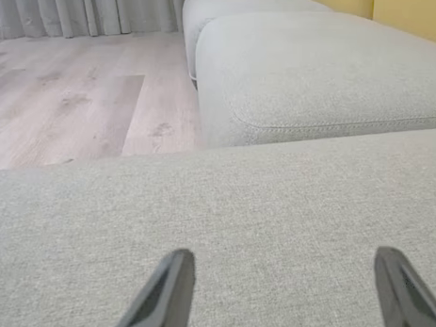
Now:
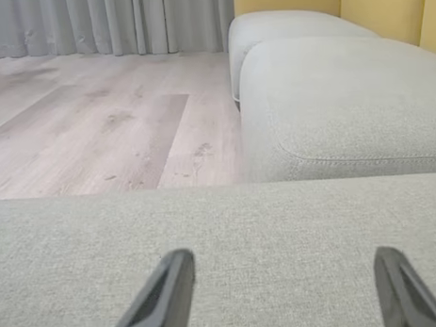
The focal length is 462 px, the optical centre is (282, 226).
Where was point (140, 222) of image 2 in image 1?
[98, 185]
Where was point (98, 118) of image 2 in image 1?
[51, 102]
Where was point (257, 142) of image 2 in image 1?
[213, 115]
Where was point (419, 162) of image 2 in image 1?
[369, 126]
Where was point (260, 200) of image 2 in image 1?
[214, 161]
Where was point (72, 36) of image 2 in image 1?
[19, 19]
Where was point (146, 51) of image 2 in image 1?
[97, 32]
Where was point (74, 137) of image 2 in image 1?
[28, 121]
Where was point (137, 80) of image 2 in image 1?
[90, 62]
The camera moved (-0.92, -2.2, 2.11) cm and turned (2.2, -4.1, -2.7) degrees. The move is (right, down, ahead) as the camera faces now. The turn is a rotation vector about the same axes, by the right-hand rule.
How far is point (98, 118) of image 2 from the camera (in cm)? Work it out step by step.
In image 1: (51, 102)
Lens distortion: small
Corrected for the turn = (51, 102) rotated by (-2.2, 4.1, 2.7) degrees = (98, 115)
Parallax in y = 115 - 118 = -3 px, too small to triangulate
Estimated depth ≈ 192.3 cm
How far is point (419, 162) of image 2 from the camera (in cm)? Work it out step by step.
In image 1: (369, 126)
Lens distortion: small
Corrected for the turn = (369, 126) rotated by (-2.2, 4.1, 2.7) degrees = (407, 148)
Parallax in y = 148 - 162 = -14 px
Pixels from centre = 148 - 226 = -78 px
Depth = (focal length × move down - pixels from centre × move ahead) / parallax = (462 × (-2.2) - (-78) × 2.11) / (-14) = (-1016.4 - (-164.58)) / (-14) = -851.82 / (-14) = 60.8 cm
